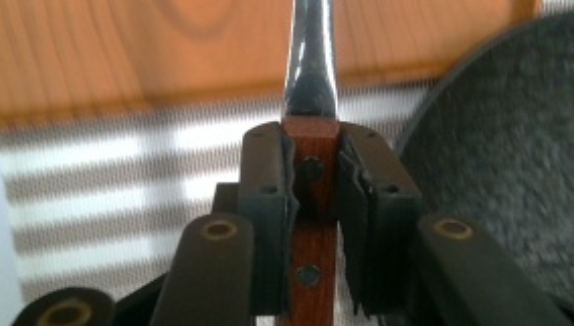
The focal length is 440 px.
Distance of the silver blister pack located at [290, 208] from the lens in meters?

Not in this picture

